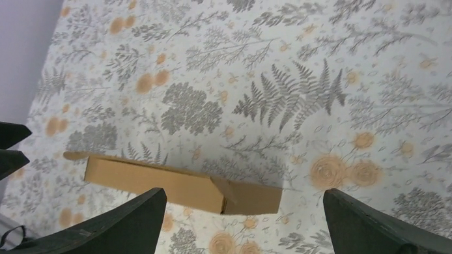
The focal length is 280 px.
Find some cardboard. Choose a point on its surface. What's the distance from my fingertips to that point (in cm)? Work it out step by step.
Where the fingertips would meet: pixel (244, 194), depth ~ 14.9 cm
Cardboard: pixel (215, 195), depth ~ 24.4 cm
Forward = object depth - fingertip depth = 24.4 - 14.9 = 9.5 cm
Right of the fingertips ~ -2.5 cm
Down from the fingertips ~ 1.2 cm
Total distance = sqrt(forward**2 + right**2 + down**2) = sqrt(9.5**2 + (-2.5)**2 + 1.2**2) = 9.9 cm
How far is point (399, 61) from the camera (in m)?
0.32
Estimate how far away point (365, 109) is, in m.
0.33
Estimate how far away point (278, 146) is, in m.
0.37
